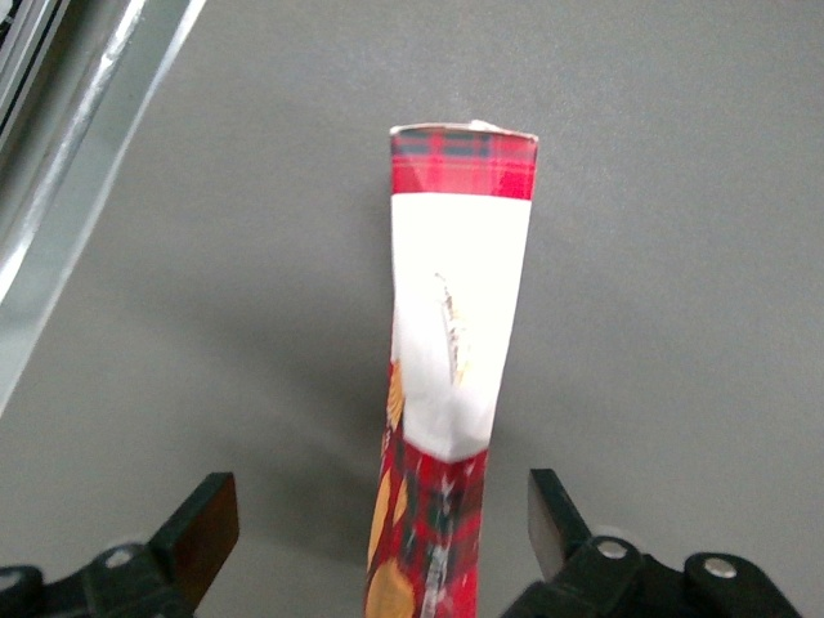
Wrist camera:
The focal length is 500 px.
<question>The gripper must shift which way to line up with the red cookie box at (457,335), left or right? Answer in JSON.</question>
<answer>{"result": "right"}</answer>
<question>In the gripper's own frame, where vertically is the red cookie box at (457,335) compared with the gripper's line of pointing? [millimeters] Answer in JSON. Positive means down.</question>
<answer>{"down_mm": -50}</answer>
